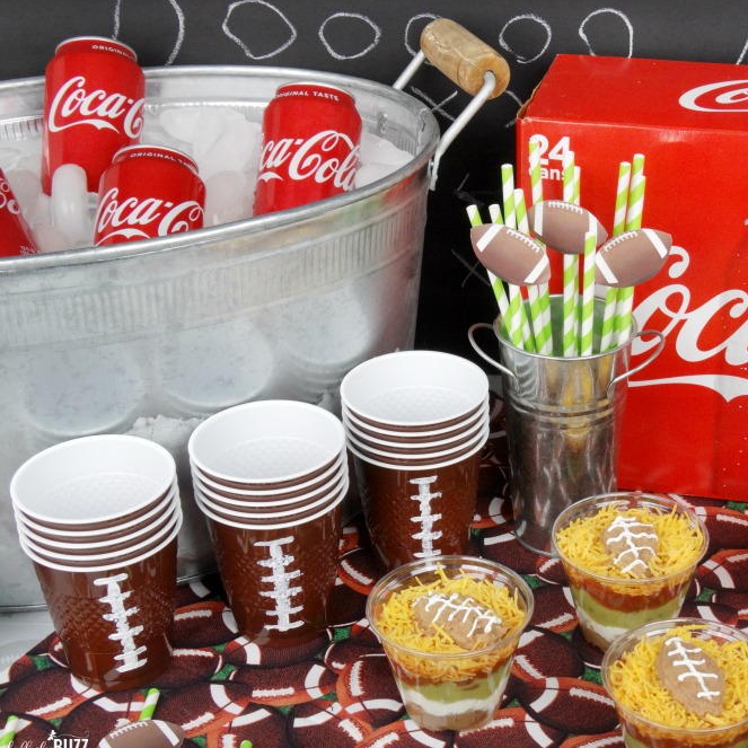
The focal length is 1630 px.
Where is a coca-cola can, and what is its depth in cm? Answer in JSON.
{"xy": [90, 106], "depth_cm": 106.4}
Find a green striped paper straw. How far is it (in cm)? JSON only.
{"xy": [544, 287], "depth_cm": 100.3}
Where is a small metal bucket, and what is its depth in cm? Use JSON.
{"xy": [560, 425], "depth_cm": 103.0}
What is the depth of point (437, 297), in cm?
126.4
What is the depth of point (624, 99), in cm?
104.1
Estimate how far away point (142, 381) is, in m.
0.954
